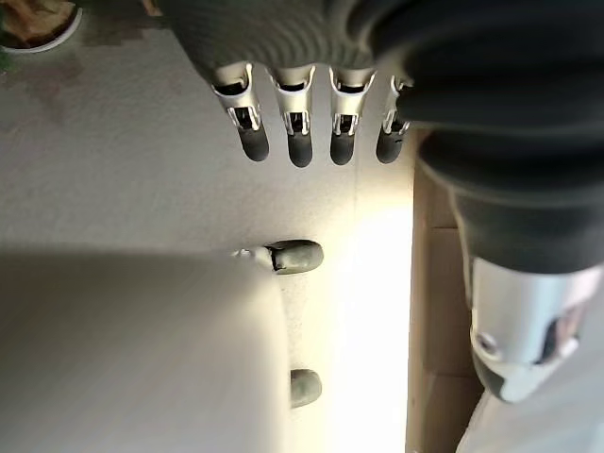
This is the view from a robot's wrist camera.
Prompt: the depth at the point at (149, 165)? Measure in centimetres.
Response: 62.1 cm

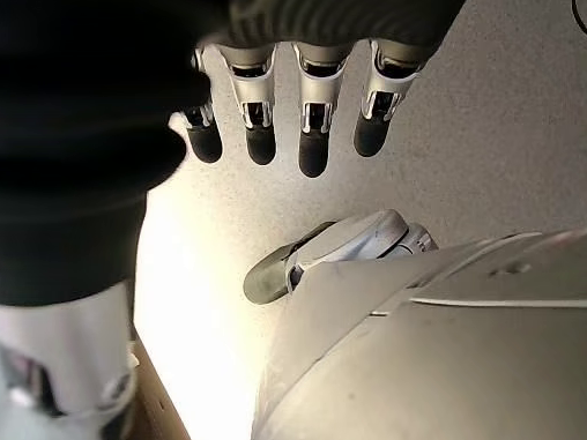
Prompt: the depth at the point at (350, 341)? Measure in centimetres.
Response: 14.1 cm

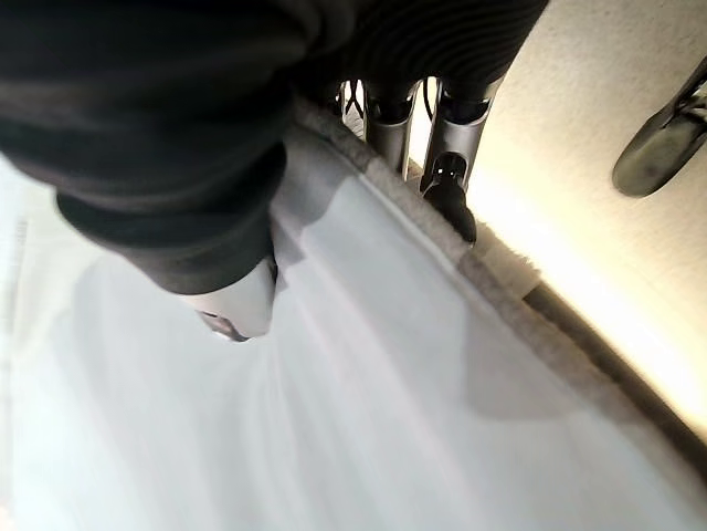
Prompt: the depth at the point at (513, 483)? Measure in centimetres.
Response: 10.4 cm

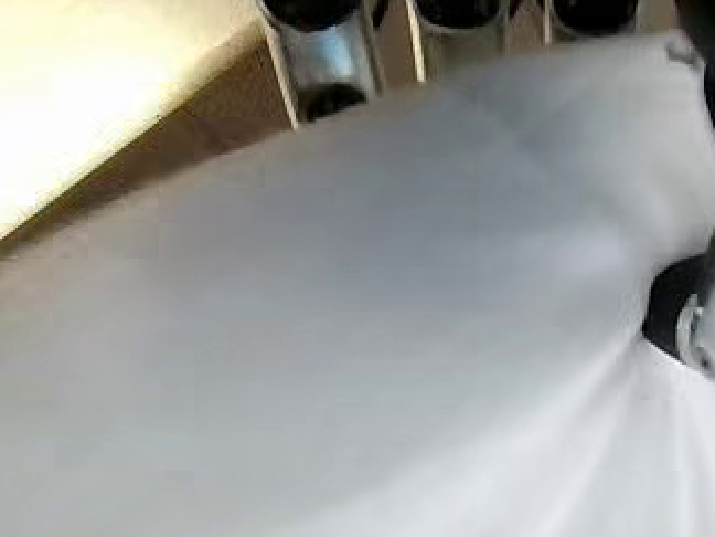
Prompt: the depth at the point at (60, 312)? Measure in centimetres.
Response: 11.3 cm

